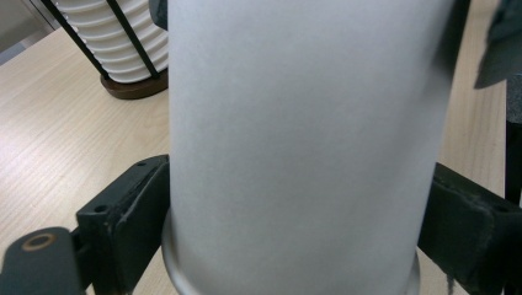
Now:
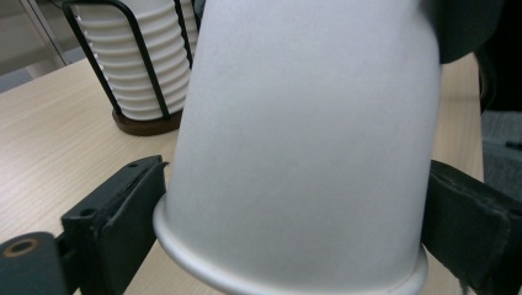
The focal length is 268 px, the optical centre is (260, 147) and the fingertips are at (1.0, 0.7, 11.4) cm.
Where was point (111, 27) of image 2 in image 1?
out of view
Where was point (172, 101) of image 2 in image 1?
[159, 58]
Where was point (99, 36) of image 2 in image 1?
out of view
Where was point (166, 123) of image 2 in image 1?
[156, 82]
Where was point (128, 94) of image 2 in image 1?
[111, 55]
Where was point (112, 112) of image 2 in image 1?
[100, 78]
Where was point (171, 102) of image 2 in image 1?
[157, 59]
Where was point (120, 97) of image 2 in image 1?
[104, 61]
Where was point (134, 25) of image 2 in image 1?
out of view
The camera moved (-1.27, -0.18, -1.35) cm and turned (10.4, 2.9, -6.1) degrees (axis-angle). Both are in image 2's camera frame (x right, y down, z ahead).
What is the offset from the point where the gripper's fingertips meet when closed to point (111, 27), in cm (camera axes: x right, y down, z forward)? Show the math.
Match in image 1: out of view, so can't triangulate
Estimated depth ≈ 22.3 cm
Right of the camera ≈ -12.6 cm
Down from the camera ≈ -10.1 cm
From the fingertips = (right, down, depth) − fingertips = (-12.6, -10.1, 22.3) − (1.0, 0.7, 11.4) = (-13.6, -10.8, 10.9) cm
Between the fingers? no
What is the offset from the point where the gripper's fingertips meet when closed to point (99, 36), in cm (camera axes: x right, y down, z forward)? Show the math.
Match in image 1: out of view, so can't triangulate
Estimated depth ≈ 23.1 cm
Right of the camera ≈ -14.1 cm
Down from the camera ≈ -9.8 cm
From the fingertips = (right, down, depth) − fingertips = (-14.1, -9.8, 23.1) − (1.0, 0.7, 11.4) = (-15.1, -10.5, 11.7) cm
Between the fingers? no
